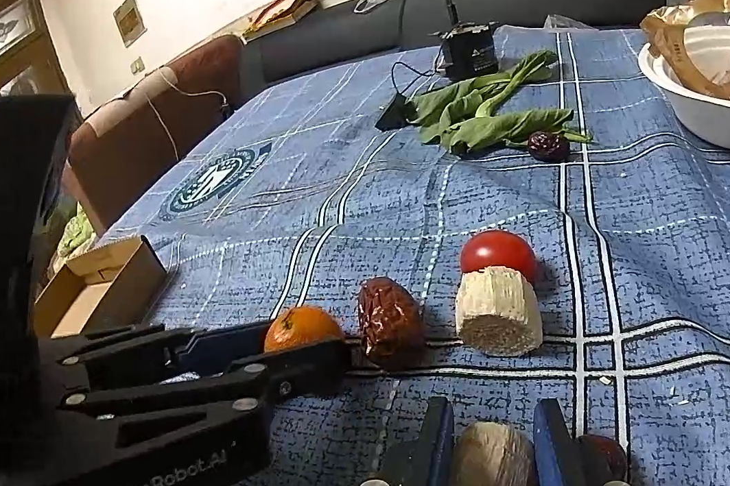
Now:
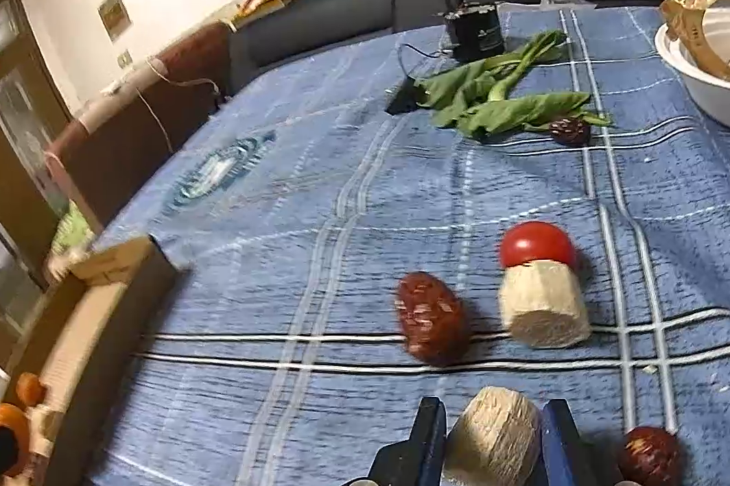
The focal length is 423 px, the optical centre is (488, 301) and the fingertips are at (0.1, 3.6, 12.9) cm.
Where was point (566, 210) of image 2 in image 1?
[533, 221]
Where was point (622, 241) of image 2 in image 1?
[585, 252]
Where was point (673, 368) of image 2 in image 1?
[629, 380]
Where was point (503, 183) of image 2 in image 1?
[475, 195]
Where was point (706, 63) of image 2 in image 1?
[688, 79]
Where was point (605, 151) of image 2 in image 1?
[582, 167]
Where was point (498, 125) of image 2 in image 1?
[479, 141]
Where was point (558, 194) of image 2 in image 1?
[526, 206]
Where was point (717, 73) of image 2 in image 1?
[699, 88]
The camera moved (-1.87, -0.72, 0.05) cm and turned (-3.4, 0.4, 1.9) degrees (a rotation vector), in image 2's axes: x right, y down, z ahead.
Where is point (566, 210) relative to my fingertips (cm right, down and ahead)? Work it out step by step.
Match in image 1: (533, 221)
Lens distortion: small
Without the rotation = (533, 221) rotated by (3.4, -0.4, -1.9) degrees = (527, 193)
Parallax in x = 527 - 566 = -39 px
Pixels from centre = 527 - 488 = 39 px
Depth = (focal length * move right - pixels from centre * move ahead) / parallax = (423 * (-1.87) - 39 * 0.05) / (-39) = (-791.01 - 1.95) / (-39) = -792.96 / (-39) = 20.3 cm
Right of the camera = (x - centre x) * depth / focal length = (566 - 488) * 20.3 / 423 = 3.7 cm
Down from the camera = (y - centre y) * depth / focal length = (210 - 301) * 20.3 / 423 = -4.4 cm
From the fingertips = (right, down, depth) - fingertips = (3.7, -4.4, 20.3) - (0.1, 3.6, 12.9) = (3.6, -8.0, 7.4) cm
Between the fingers? no
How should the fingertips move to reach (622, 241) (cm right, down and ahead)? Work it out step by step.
Match in image 1: (585, 252)
Lens distortion: too large to triangulate
Depth: about 17.9 cm
Right of the camera: about 5.9 cm
Down from the camera: about -2.6 cm
From the fingertips = (right, down, depth) - fingertips = (5.9, -2.6, 17.9) - (0.1, 3.6, 12.9) = (5.8, -6.2, 5.0) cm
Between the fingers? no
